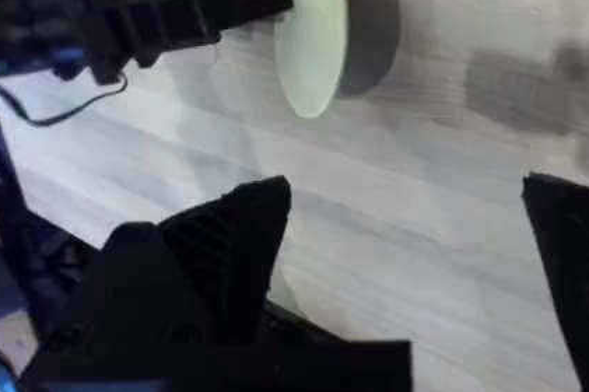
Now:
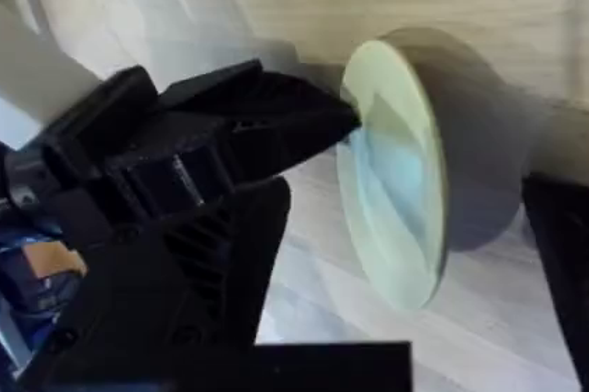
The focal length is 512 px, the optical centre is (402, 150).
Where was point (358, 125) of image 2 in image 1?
[291, 7]
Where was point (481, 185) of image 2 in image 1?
[371, 46]
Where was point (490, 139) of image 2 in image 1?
[377, 12]
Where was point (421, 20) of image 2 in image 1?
out of view
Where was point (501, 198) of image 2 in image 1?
[383, 53]
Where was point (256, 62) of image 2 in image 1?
out of view
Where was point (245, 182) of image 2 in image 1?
[212, 26]
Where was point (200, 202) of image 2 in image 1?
[180, 36]
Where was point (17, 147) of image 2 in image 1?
out of view
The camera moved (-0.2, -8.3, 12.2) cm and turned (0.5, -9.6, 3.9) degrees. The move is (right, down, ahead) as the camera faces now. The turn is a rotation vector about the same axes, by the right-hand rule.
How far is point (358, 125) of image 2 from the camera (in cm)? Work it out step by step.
Same point in image 1: (291, 7)
Lens distortion: small
With the camera's turn undone = (291, 7) rotated by (-0.5, 9.6, -3.9) degrees = (370, 20)
Parallax in y = 20 - 125 = -105 px
Pixels from centre = 20 - 150 = -130 px
Depth = (focal length * move down - pixels from centre * move ahead) / parallax = (512 * (-8.3) - (-130) * 12.2) / (-105) = (-4249.6 - (-1586)) / (-105) = -2663.6 / (-105) = 25.4 cm
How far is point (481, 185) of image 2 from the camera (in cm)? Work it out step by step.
Same point in image 1: (371, 46)
Lens distortion: small
With the camera's turn undone = (371, 46) rotated by (-0.5, 9.6, -3.9) degrees = (450, 50)
Parallax in y = 50 - 185 = -135 px
Pixels from centre = 50 - 150 = -100 px
Depth = (focal length * move down - pixels from centre * move ahead) / parallax = (512 * (-8.3) - (-100) * 12.2) / (-135) = (-4249.6 - (-1220)) / (-135) = -3029.6 / (-135) = 22.4 cm
